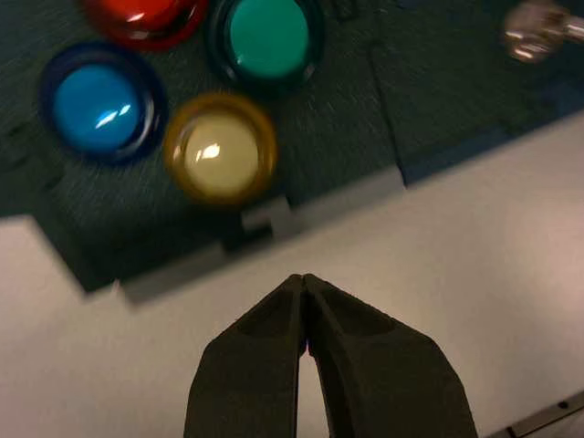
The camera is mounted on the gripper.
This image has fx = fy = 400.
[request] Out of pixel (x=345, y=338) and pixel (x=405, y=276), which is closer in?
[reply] From the camera's viewpoint, the closer of pixel (x=345, y=338) and pixel (x=405, y=276) is pixel (x=345, y=338).
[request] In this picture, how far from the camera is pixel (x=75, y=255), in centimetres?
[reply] The estimated depth of pixel (x=75, y=255) from the camera is 21.6 cm.
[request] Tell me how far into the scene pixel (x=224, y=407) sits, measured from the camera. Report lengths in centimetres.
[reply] The distance from the camera to pixel (x=224, y=407) is 6.8 cm.
